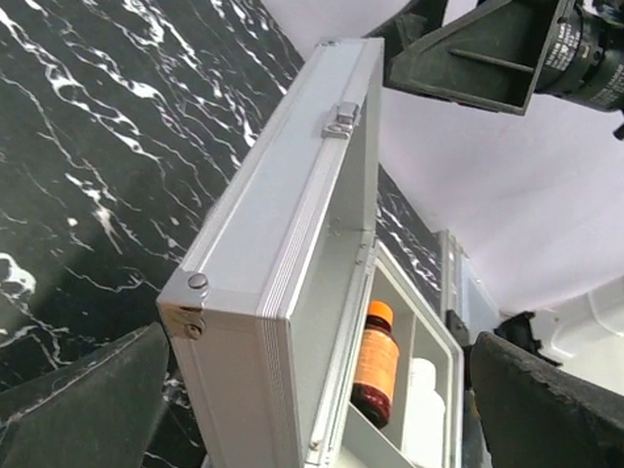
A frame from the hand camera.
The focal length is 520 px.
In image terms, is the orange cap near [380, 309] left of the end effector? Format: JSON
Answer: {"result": false}
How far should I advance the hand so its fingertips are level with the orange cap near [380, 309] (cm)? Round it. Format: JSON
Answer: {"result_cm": 16}
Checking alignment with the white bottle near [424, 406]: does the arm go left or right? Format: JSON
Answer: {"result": "right"}
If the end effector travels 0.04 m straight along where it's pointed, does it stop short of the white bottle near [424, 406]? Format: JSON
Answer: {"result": true}
